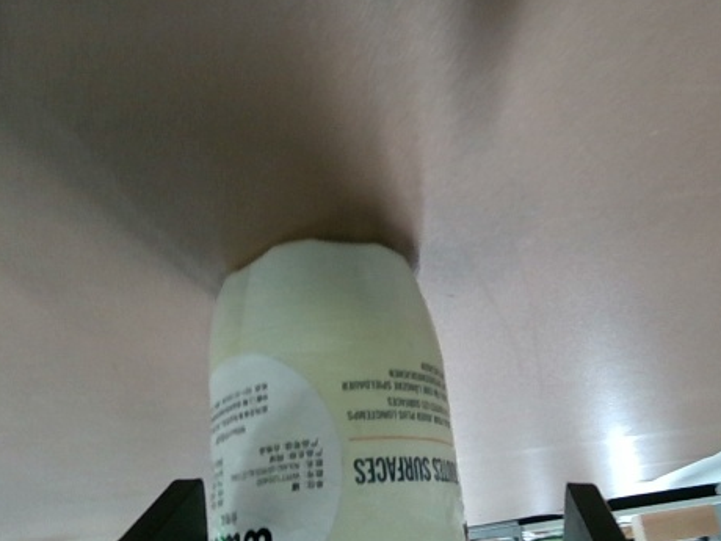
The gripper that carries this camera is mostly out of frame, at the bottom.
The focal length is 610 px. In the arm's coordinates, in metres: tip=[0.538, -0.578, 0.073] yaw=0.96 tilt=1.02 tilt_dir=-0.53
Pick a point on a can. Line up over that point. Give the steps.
Can: at (336, 455)
Where the gripper would land: (353, 253)
Gap right in the picture ≈ -0.009 m
Gap up in the picture ≈ 0.019 m, after correcting for the viewing angle (in raw pixels, the point is below the landing spot)
Picture right, in the arm's axes = (cos(yaw), sin(yaw)) = (cos(0.96), sin(0.96)) = (0.574, 0.819)
Picture up, in the arm's axes = (-sin(yaw), cos(yaw)) = (-0.819, 0.574)
Move = gap right × picture right + gap up × picture up = -0.009 × (0.574, 0.819) + 0.019 × (-0.819, 0.574) = (-0.021, 0.004) m
Goal = tip + move = (0.538, -0.578) + (-0.021, 0.004) = (0.517, -0.574) m
Distance to move = √((-0.021)² + 0.004²) = 0.021 m
Lined up already (within 0.02 m)? 0.021 ≥ 0.02, so no
